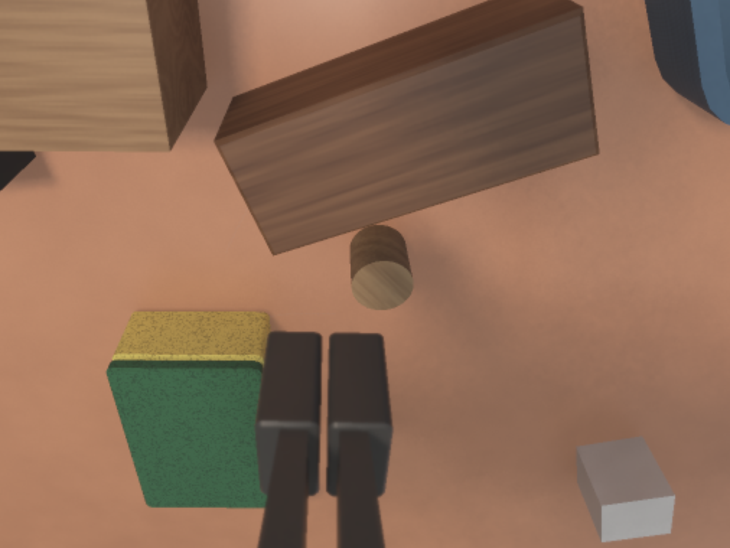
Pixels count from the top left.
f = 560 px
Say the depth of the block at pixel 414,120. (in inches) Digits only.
6

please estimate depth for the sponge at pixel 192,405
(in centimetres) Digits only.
21

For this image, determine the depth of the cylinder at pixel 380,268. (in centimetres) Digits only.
19

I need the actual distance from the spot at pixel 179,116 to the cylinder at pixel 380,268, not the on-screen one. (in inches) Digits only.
3

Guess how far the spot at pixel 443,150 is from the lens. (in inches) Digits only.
6

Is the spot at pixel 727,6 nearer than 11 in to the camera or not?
Yes.

